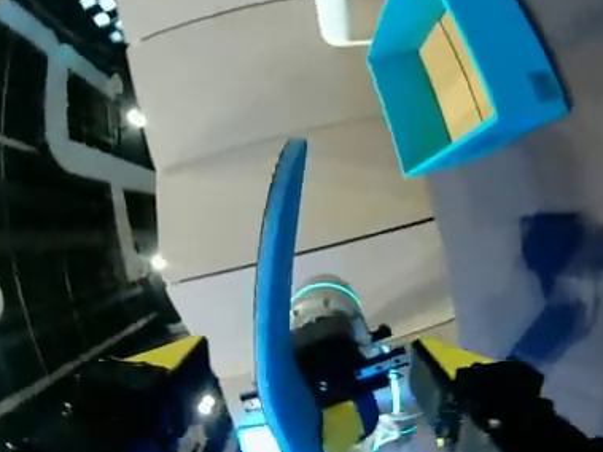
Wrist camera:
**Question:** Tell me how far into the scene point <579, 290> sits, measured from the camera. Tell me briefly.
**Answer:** 0.37 m from the camera.

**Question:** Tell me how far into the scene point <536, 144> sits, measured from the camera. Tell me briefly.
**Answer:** 0.42 m from the camera.

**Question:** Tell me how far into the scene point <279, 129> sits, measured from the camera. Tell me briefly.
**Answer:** 1.87 m from the camera.

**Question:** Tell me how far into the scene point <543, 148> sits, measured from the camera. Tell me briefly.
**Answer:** 0.40 m from the camera.

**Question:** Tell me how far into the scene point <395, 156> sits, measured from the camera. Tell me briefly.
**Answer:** 1.80 m from the camera.

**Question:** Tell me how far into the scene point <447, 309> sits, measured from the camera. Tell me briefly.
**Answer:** 1.96 m from the camera.

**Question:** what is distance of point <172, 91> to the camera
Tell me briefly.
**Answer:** Depth: 1.72 m.

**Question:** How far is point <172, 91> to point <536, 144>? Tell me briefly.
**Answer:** About 1.83 m.

